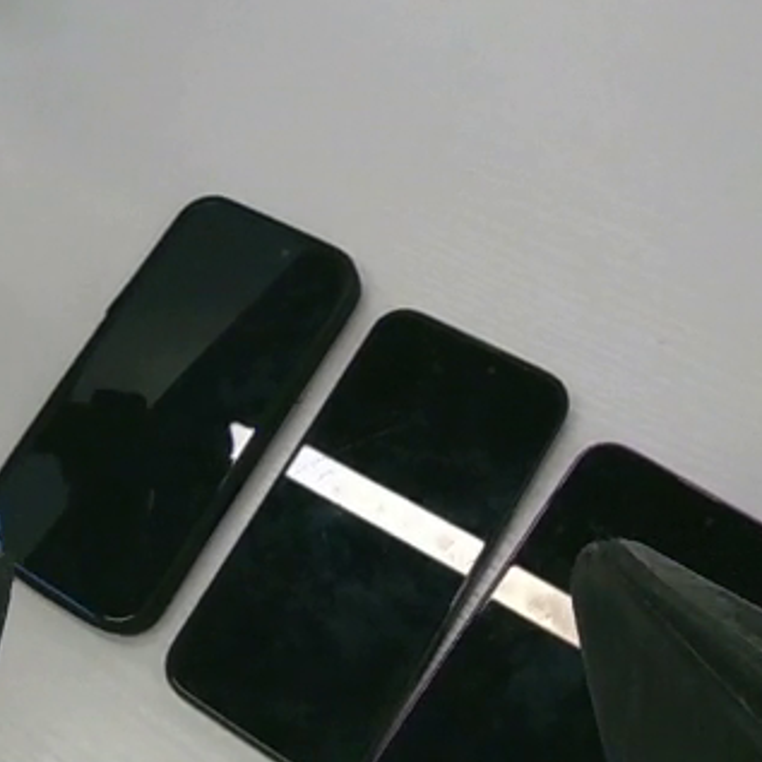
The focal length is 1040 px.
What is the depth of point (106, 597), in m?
0.33
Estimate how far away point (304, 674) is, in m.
0.32
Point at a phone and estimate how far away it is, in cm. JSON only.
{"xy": [145, 438], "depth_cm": 34.9}
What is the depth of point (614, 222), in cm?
35.6
